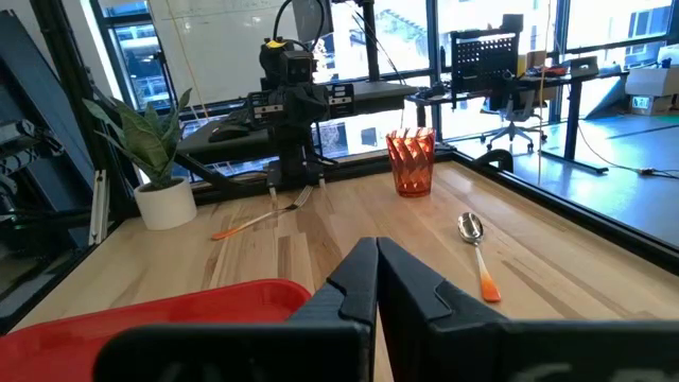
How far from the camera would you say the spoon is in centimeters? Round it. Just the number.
48
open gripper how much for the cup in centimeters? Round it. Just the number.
7
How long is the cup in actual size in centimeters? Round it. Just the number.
12
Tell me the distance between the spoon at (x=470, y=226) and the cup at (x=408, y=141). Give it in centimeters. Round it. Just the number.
20
